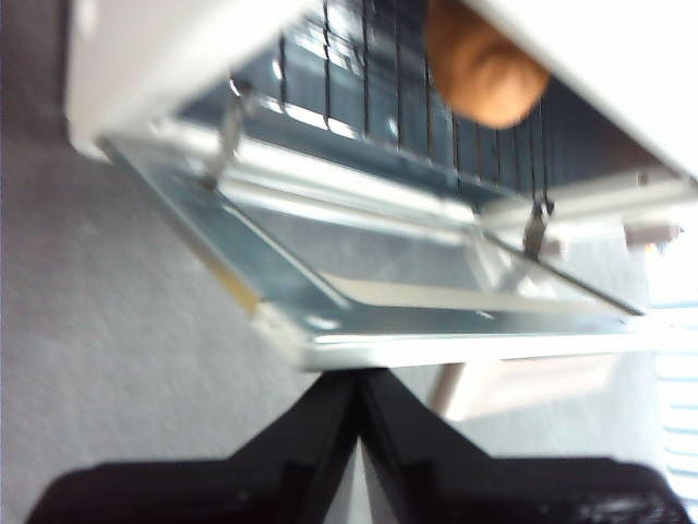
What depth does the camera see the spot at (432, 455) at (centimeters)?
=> 7.8 cm
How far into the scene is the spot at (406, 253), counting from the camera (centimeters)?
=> 39.8 cm
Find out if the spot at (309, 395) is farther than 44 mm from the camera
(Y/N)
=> Y
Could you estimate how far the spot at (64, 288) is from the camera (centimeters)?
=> 22.6 cm
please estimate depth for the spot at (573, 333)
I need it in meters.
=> 0.176 m
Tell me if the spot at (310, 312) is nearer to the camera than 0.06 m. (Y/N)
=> N
